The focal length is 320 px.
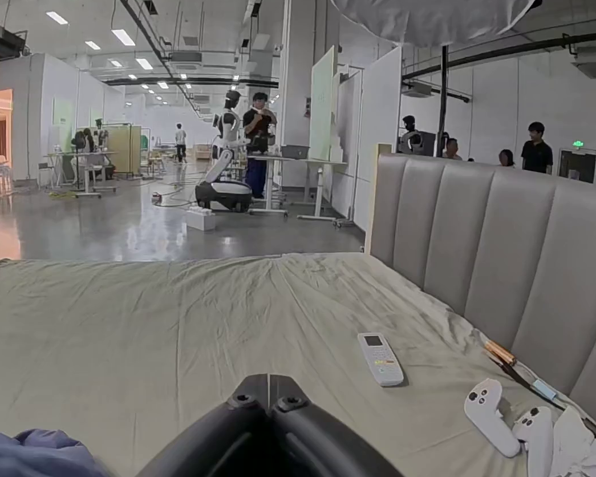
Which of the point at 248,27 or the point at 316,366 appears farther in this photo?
the point at 248,27

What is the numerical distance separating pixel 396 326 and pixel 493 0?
104.2 centimetres

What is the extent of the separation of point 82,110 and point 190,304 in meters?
7.572

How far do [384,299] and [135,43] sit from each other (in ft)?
26.492

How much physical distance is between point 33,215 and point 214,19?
5931mm

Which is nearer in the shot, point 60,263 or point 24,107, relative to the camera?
point 60,263

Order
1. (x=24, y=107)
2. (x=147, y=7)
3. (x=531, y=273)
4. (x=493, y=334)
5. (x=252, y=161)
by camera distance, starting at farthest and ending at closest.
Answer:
1. (x=147, y=7)
2. (x=24, y=107)
3. (x=252, y=161)
4. (x=493, y=334)
5. (x=531, y=273)

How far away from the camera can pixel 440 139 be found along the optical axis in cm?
129.6

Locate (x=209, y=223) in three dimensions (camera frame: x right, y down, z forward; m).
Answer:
(-0.887, -0.147, 3.152)

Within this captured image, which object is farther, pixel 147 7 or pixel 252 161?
pixel 147 7

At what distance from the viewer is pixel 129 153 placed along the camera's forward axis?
5994 mm

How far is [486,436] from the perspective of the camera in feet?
1.154

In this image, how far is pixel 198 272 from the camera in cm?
87.3

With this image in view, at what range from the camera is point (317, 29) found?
539.7 cm

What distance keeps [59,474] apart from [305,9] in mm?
6839

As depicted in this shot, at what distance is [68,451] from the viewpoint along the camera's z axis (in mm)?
258

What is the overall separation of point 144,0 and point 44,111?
3.386m

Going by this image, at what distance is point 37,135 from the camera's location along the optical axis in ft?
16.565

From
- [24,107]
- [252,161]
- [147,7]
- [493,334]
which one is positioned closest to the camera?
[493,334]

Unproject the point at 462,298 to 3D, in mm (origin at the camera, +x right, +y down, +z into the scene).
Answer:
(382, 135, 682)

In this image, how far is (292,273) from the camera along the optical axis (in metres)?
0.914

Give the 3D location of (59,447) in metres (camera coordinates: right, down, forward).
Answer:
(-0.279, 0.252, 0.261)

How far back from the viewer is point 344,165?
3903 millimetres
